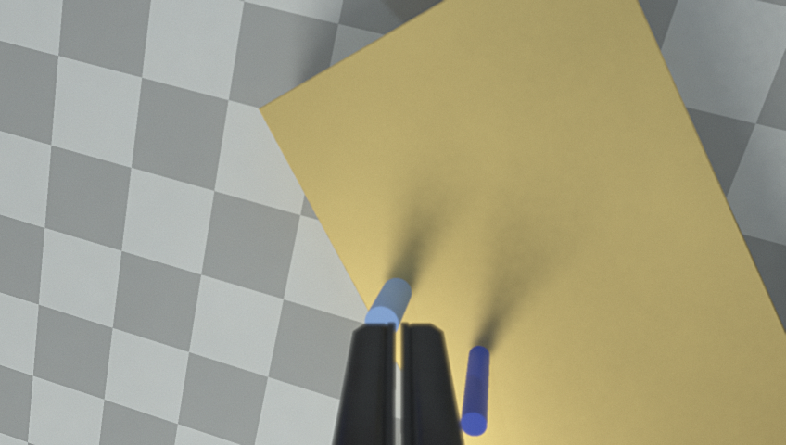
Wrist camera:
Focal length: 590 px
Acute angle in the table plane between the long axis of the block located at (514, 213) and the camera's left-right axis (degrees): 62°
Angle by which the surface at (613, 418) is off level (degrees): 0°
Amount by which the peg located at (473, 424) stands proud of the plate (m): 0.04 m
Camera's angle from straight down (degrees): 17°
